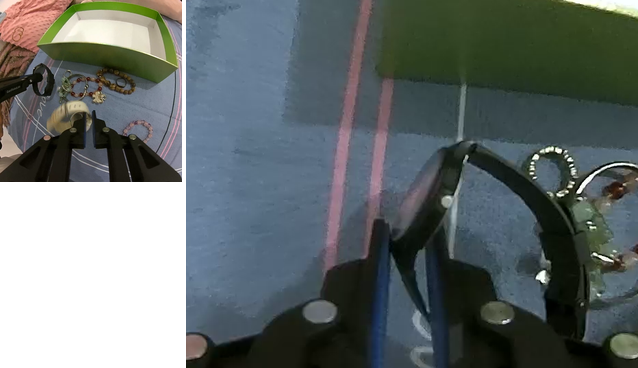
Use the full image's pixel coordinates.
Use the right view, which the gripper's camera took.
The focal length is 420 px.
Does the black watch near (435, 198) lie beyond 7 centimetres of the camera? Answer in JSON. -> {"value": true}
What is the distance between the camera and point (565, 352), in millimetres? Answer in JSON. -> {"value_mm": 69}
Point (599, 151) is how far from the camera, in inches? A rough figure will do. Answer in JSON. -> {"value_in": 7}
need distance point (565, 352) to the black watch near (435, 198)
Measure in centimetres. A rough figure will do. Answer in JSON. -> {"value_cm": 5}
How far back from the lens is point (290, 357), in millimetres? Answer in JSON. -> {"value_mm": 69}
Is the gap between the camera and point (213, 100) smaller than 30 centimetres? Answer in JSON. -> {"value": true}
